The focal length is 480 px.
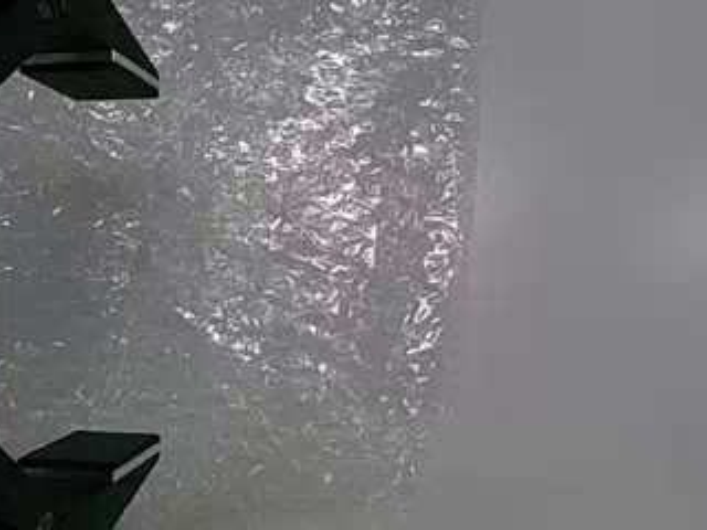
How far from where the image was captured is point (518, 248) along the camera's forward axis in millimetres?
240

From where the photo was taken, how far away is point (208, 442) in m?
0.218

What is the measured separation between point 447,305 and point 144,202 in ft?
0.487

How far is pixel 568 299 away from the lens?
0.789 ft

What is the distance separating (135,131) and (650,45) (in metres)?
0.283

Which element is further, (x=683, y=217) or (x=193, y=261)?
(x=683, y=217)

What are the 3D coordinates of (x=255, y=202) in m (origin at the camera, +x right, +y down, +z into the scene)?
(-0.045, -0.029, 0.227)

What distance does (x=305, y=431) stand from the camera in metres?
0.221

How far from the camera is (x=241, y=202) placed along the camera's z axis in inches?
8.92

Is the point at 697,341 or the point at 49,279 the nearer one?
the point at 49,279

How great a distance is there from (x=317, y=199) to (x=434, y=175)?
0.197 feet

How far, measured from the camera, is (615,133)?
0.255 meters

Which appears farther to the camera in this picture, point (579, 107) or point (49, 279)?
point (579, 107)

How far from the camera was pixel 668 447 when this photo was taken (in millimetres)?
239

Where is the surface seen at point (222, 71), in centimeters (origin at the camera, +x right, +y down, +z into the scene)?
(-6.2, -9.2, 23.1)

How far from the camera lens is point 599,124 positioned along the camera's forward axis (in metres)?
0.255

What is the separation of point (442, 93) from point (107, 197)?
6.59 inches

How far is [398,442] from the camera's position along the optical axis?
0.736 ft

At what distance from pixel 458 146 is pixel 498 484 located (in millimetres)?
168

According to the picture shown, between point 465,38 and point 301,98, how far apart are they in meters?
0.094

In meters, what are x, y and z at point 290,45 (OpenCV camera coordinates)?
(-0.030, -0.107, 0.235)
